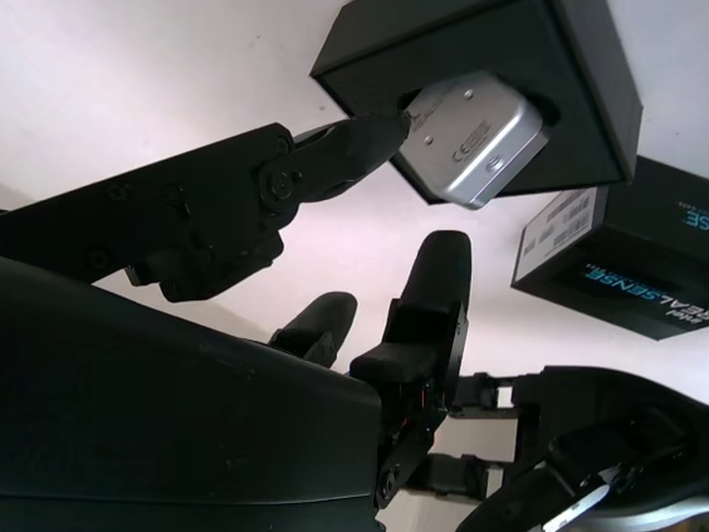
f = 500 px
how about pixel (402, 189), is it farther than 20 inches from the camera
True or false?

false

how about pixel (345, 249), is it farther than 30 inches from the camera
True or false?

false

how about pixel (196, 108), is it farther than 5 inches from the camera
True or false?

true

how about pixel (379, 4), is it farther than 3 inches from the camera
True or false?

true

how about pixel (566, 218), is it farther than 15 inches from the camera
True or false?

false

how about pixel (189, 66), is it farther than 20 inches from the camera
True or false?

false

